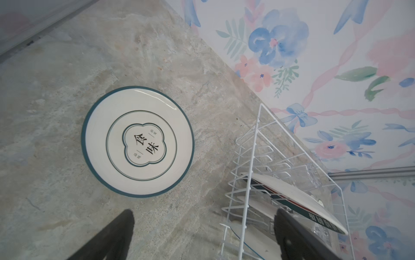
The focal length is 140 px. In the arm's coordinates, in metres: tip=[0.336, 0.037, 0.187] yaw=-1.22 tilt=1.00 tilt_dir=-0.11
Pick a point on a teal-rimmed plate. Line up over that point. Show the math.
Teal-rimmed plate: pixel (137, 142)
Spot straight below the gripper: (138, 205)
Gap right in the image ~ -0.017 m
Gap up in the image ~ 0.094 m
Image right, in the arm's axes = (cos(yaw), sin(yaw)) = (cos(-1.22), sin(-1.22)) = (0.344, -0.939)
Image up, in the arm's axes = (-sin(yaw), cos(yaw)) = (0.939, 0.344)
Move = gap right * image right + gap up * image up = -0.017 * (0.344, -0.939) + 0.094 * (0.939, 0.344) = (0.082, 0.048) m
Goal = tip + move = (0.336, 0.037) + (0.082, 0.048) = (0.418, 0.085) m
Distance to move = sqrt(0.082**2 + 0.048**2) = 0.095 m
Already lined up (within 0.02 m)? 0.095 >= 0.02, so no
